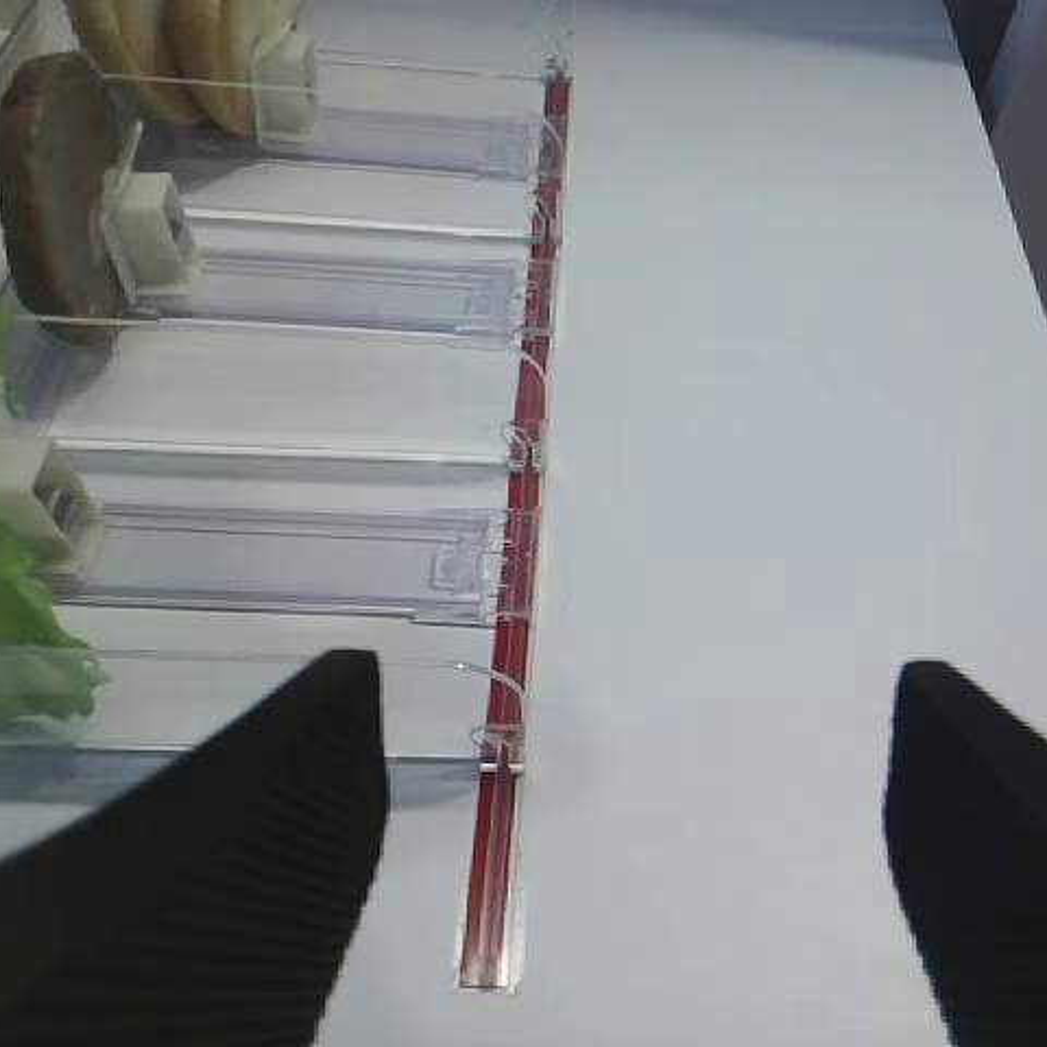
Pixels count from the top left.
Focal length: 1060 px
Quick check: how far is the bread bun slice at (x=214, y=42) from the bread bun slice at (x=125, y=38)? about 30 millimeters
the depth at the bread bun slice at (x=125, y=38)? about 378 millimeters
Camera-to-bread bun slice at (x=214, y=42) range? about 382 millimeters
